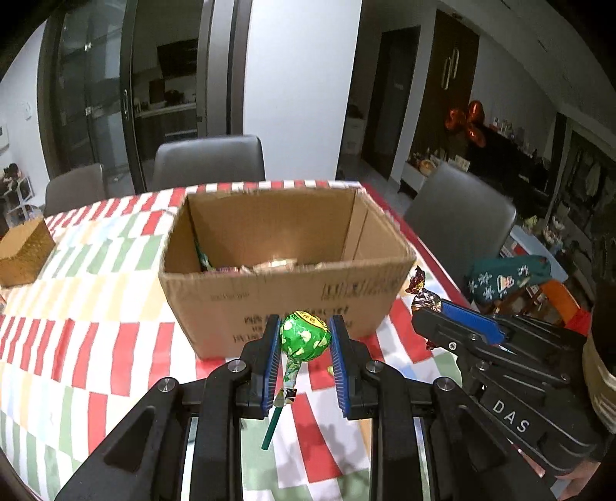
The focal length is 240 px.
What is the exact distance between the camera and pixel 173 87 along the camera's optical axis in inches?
90.24

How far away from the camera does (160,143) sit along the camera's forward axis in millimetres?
2583

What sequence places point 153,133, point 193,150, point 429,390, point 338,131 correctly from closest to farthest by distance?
point 429,390, point 193,150, point 338,131, point 153,133

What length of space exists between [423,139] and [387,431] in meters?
2.752

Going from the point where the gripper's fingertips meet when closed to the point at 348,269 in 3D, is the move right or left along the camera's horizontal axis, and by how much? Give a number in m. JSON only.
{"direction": "right", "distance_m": 0.035}

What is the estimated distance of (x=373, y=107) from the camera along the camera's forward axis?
280.1 centimetres

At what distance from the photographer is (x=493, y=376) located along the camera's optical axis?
0.069m

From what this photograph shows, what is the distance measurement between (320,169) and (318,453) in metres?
1.477

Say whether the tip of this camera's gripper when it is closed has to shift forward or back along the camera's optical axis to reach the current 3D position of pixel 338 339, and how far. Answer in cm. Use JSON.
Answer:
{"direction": "back", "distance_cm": 3.4}

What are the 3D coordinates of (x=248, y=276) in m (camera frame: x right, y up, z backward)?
(-0.042, -0.010, -0.172)

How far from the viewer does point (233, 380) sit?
0.070 metres

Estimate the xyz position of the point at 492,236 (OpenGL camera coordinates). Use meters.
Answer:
(0.585, 0.082, -0.569)

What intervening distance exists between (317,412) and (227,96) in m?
1.423

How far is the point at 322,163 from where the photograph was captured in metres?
1.406

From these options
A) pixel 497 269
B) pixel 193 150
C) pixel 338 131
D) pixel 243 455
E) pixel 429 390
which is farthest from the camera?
pixel 338 131

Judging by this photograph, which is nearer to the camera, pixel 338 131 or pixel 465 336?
pixel 465 336

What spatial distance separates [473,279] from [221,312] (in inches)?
26.40

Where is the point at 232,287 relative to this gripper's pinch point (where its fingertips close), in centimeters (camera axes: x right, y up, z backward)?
(-5.6, 1.5, -4.6)

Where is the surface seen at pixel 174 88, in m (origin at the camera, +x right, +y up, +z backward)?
(-1.871, 2.484, -2.302)

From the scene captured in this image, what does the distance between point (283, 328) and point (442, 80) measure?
2.739 meters

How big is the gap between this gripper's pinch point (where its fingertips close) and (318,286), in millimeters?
69

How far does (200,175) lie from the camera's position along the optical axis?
26.34 inches

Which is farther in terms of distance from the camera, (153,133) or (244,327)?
(153,133)

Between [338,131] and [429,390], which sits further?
[338,131]

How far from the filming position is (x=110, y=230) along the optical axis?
0.425m

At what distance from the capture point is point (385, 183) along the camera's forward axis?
8.761ft

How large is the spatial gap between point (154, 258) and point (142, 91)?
3711 millimetres
